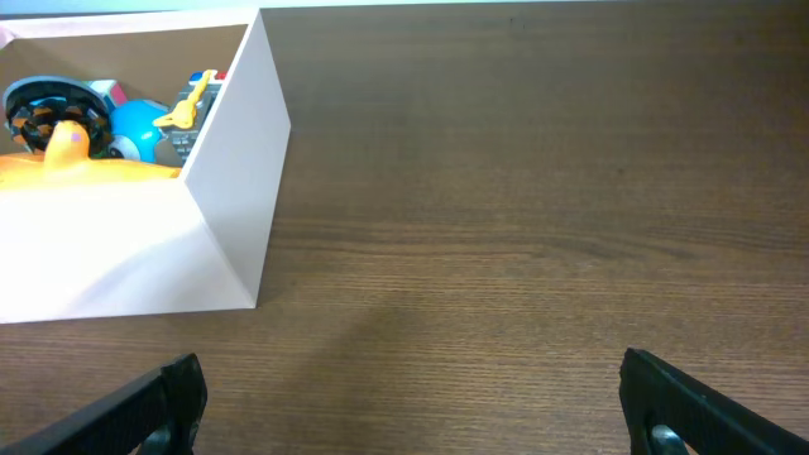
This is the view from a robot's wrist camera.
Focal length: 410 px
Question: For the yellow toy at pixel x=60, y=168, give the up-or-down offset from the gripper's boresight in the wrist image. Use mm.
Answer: 4 mm up

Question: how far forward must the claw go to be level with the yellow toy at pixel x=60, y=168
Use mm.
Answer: approx. 155 mm

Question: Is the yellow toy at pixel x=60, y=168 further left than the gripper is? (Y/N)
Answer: Y

